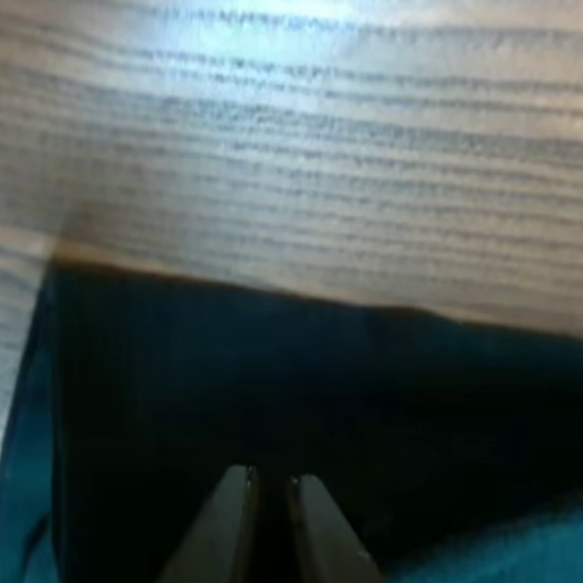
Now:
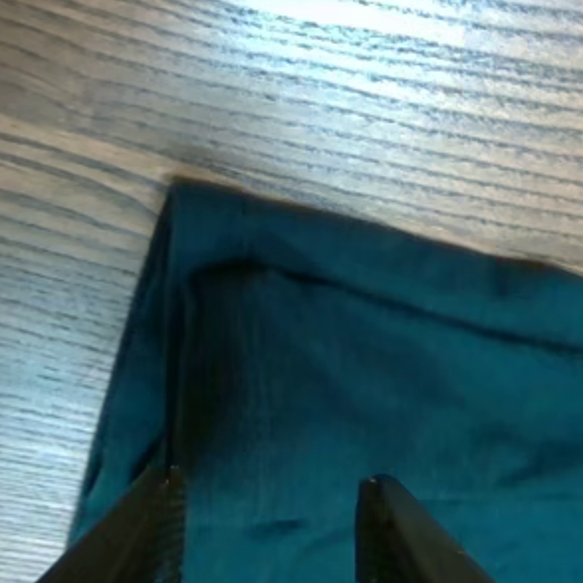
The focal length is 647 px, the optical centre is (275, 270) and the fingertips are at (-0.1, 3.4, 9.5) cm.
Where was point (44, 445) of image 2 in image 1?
out of view
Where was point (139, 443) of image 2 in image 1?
[31, 517]
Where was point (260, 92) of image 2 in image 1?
[128, 165]
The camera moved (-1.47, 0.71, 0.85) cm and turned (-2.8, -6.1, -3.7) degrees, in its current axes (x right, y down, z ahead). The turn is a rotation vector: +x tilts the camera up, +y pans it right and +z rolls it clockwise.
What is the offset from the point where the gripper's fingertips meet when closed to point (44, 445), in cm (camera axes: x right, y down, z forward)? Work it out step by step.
In image 1: out of view, so can't triangulate
Depth ≈ 19.6 cm
Right of the camera = (x − centre x) × depth ÷ focal length = (44 − 275) × 19.6 ÷ 647 = -7.0 cm
Down from the camera = (y − centre y) × depth ÷ focal length = (445 − 270) × 19.6 ÷ 647 = 5.3 cm
From the fingertips = (right, down, depth) − fingertips = (-7.0, 5.3, 19.6) − (-0.1, 3.4, 9.5) = (-6.9, 1.9, 10.1) cm
If I closed now, would that point be between the fingertips? no
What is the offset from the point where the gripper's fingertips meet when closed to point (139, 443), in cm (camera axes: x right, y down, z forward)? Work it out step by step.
In image 1: (31, 517)
Lens distortion: small
With the camera's turn undone = (31, 517) rotated by (2.8, 6.1, 3.7) degrees = (97, 461)
Disparity in x = 97 − 139 = -42 px
Pixels from centre = 97 − 275 = -178 px
Depth = (focal length × move right − pixels from centre × move ahead) ÷ disparity = (647 × (-1.47) − (-178) × 0.85) ÷ (-42) = (-951.09 − (-151.3)) ÷ (-42) = -799.79 ÷ (-42) = 19.0 cm
Right of the camera = (x − centre x) × depth ÷ focal length = (139 − 275) × 19.0 ÷ 647 = -4.0 cm
Down from the camera = (y − centre y) × depth ÷ focal length = (443 − 270) × 19.0 ÷ 647 = 5.1 cm
From the fingertips = (right, down, depth) − fingertips = (-4.0, 5.1, 19.0) − (-0.1, 3.4, 9.5) = (-3.9, 1.7, 9.5) cm
If I closed now, would that point be between the fingertips? no
